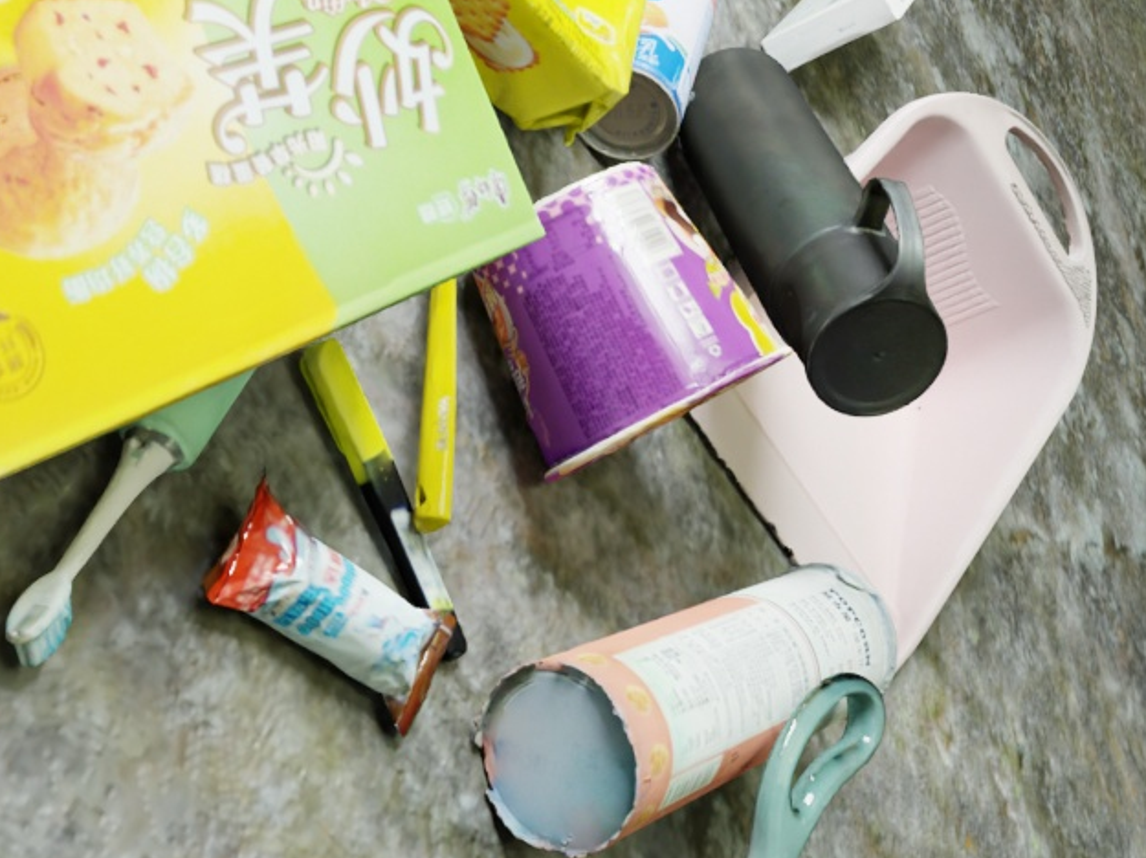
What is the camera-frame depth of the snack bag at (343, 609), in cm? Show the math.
Edges: (231, 539), (430, 680)
Real span across the view ≈ 7.9 cm
Span in the image = sqrt((430 - 231)^2 + (680 - 539)^2) = 244 px
Focal length ≈ 1680 px
Distance from the camera = focal length * real span / span in the image = 1680 * 7.9 / 244 = 54.4 cm
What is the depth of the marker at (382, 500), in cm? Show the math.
Edges: (315, 345), (460, 657)
Real span across the view ≈ 12.1 cm
Span in the image = sqrt((460 - 315)^2 + (657 - 345)^2) = 344 px
Distance from the camera = focal length * real span / span in the image = 1680 * 12.1 / 344 = 59.1 cm
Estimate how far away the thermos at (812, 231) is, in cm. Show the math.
Edges: (718, 50), (921, 394)
Real span across the view ≈ 18.2 cm
Span in the image = sqrt((921 - 718)^2 + (394 - 50)^2) = 399 px
Distance from the camera = focal length * real span / span in the image = 1680 * 18.2 / 399 = 76.6 cm
